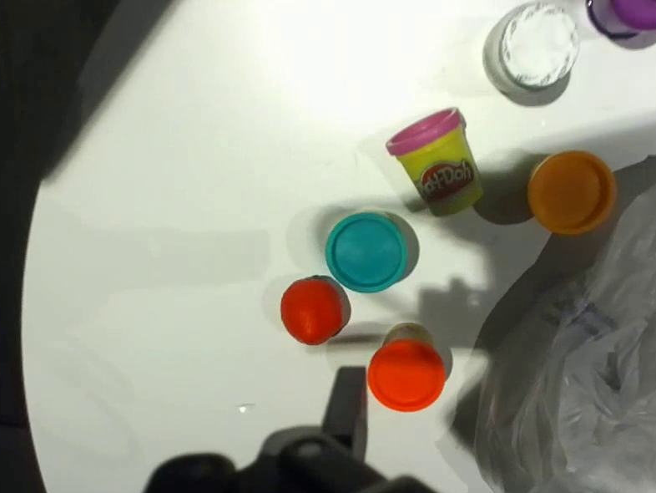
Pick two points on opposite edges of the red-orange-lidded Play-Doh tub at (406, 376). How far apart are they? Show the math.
Physical size ≈ 4.7 cm
Opposite edges: (378, 349), (442, 391)
Apparent size = √((442 − 378)² + (391 − 349)²) = 77 px
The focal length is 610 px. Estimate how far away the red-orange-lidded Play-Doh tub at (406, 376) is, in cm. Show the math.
Depth = focal length × physical size / apparent size = 610 × 4.7 / 77 = 37.2 cm
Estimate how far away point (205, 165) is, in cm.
42.0
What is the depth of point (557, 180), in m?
0.358
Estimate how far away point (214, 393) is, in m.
0.476
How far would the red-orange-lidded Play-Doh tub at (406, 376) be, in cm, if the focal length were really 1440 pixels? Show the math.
Depth = focal length × physical size / apparent size = 1440 × 4.7 / 77 = 87.9 cm
